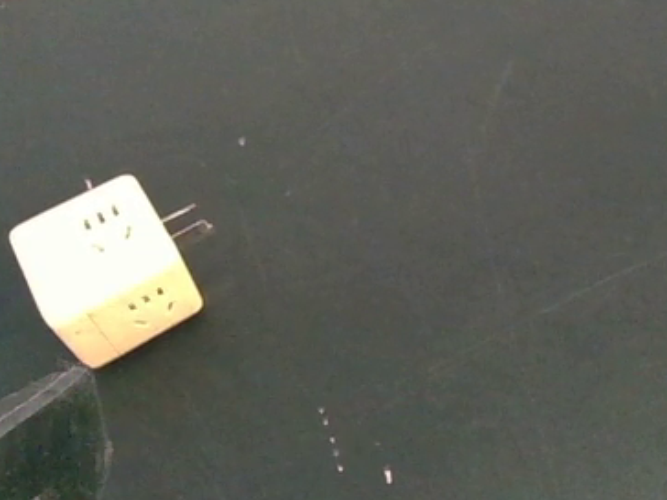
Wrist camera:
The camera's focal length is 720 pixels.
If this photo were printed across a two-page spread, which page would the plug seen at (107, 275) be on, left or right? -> left
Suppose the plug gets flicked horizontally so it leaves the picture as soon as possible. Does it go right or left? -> left
